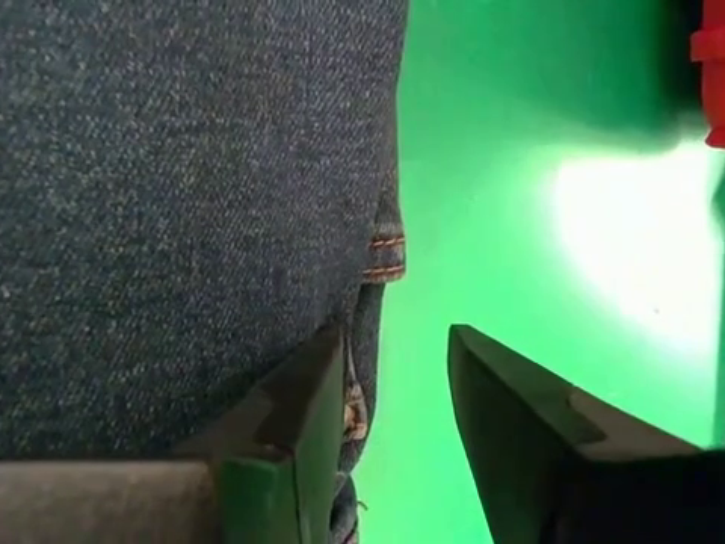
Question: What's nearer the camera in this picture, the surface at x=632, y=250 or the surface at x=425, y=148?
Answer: the surface at x=425, y=148

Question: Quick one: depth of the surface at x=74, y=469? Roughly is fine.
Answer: ~34 mm

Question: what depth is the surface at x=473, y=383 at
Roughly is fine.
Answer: ~86 mm

